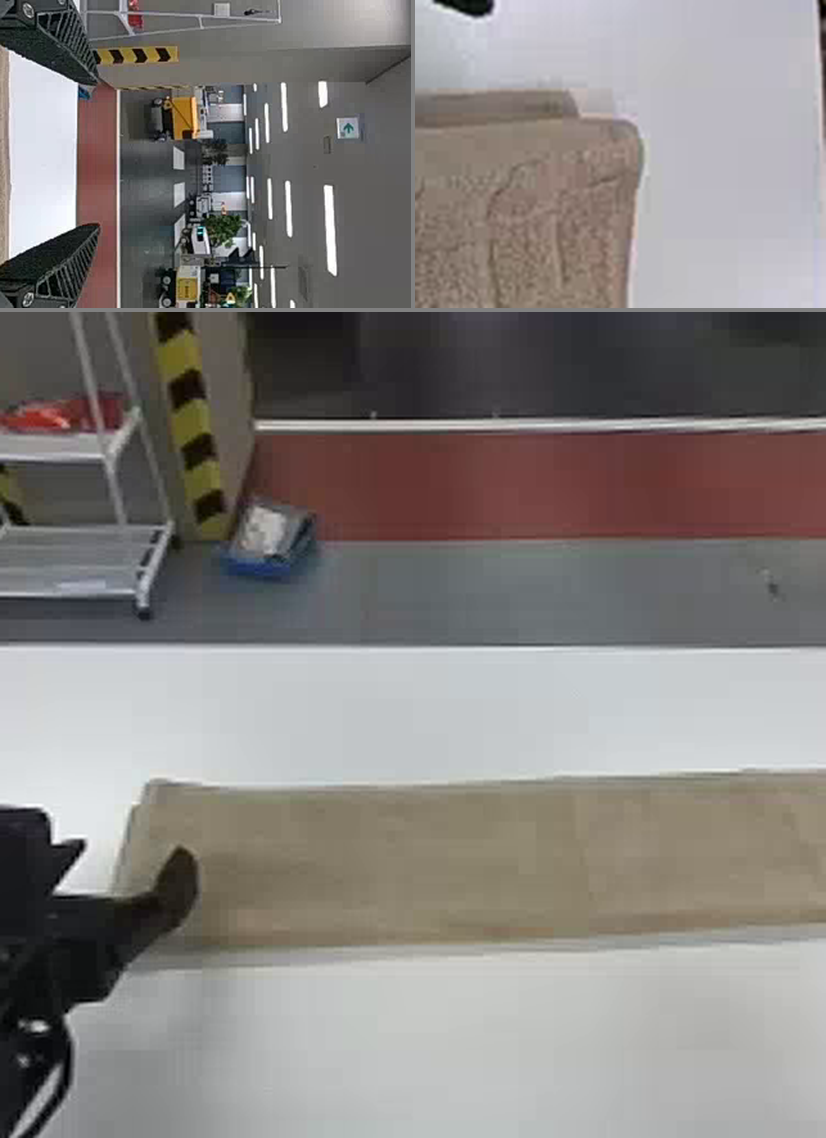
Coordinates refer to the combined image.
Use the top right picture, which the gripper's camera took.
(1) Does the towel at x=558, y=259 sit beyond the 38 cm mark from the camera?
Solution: no
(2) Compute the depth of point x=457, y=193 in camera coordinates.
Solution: It's about 22.6 cm away.
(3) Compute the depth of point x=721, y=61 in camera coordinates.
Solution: Its depth is about 35.7 cm.
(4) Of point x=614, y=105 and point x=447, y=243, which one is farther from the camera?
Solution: Point x=614, y=105 is more distant.
